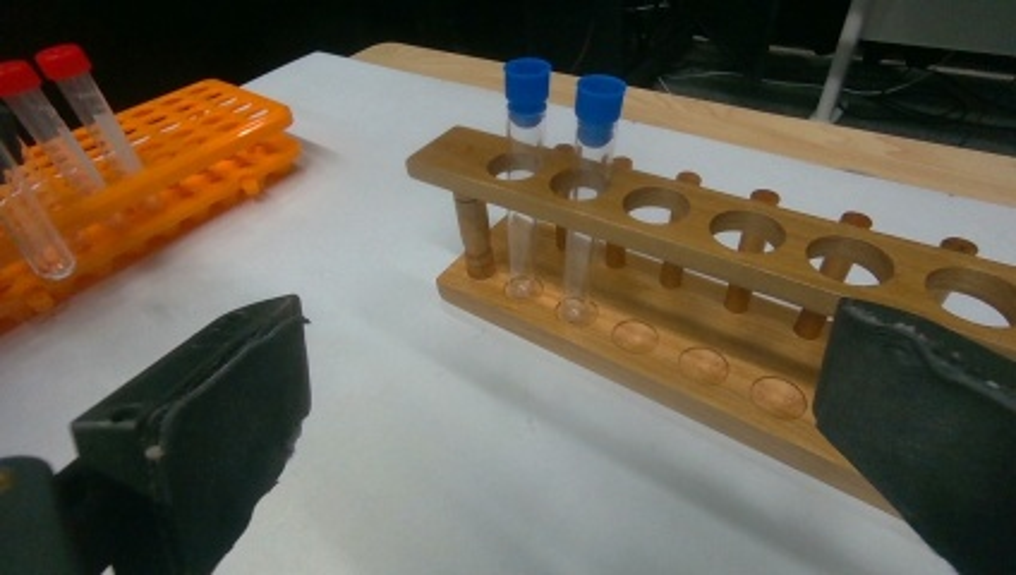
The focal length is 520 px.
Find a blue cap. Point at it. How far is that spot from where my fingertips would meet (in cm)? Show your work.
Where the fingertips would meet: at (548, 317), depth ≈ 11.2 cm
Blue cap: at (528, 70), depth ≈ 18.2 cm
Ahead = object depth − fingertip depth = 18.2 − 11.2 = 7.0 cm
Right of the fingertips ≈ -0.1 cm
Down from the fingertips ≈ -8.2 cm
Distance = √(ahead² + right² + down²) = √(7.0² + (-0.1)² + (-8.2)²) = 10.8 cm
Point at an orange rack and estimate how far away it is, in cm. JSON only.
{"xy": [216, 149], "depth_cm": 33.9}
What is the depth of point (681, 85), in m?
1.834
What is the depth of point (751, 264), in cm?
15.5
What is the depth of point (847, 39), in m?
1.353
